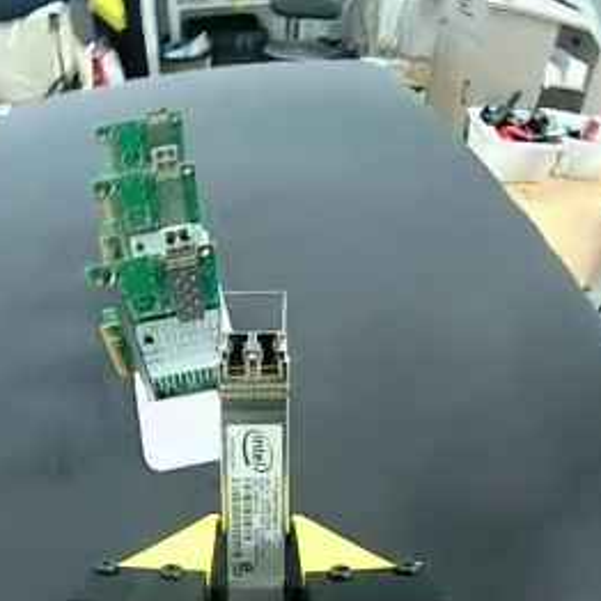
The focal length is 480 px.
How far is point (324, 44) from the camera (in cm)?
195.1
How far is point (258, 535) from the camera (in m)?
0.109
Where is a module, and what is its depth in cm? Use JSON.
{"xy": [164, 264], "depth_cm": 22.6}
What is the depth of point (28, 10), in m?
1.360
